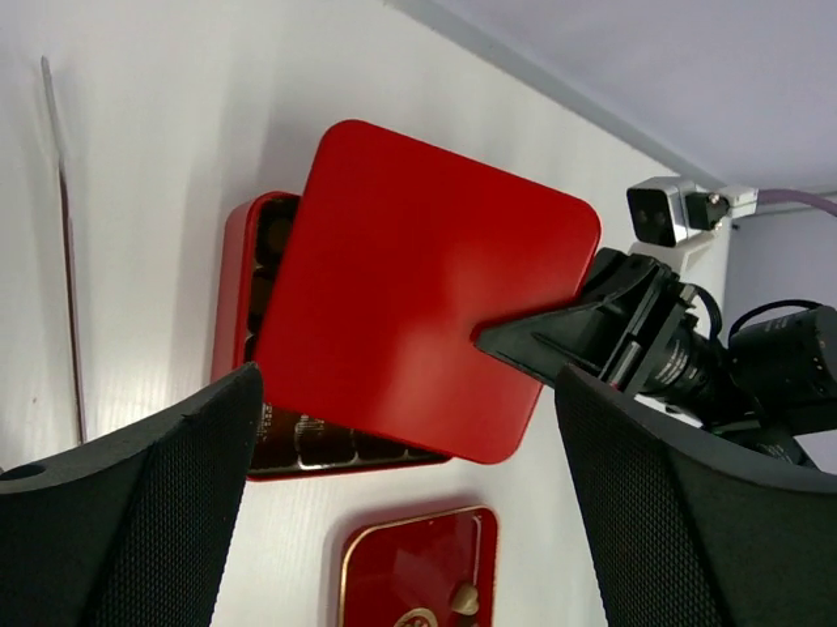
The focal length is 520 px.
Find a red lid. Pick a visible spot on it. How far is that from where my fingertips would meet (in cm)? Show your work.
Where the fingertips would meet: at (408, 379), depth ≈ 14.9 cm
Red lid: at (420, 242), depth ≈ 30.7 cm
Forward = object depth - fingertip depth = 30.7 - 14.9 = 15.8 cm
Right of the fingertips ≈ 0.4 cm
Down from the fingertips ≈ -6.3 cm
Total distance = sqrt(forward^2 + right^2 + down^2) = sqrt(15.8^2 + 0.4^2 + (-6.3)^2) = 17.0 cm
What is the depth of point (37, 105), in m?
0.291
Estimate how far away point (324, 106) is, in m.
0.393
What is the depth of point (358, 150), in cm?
30.1
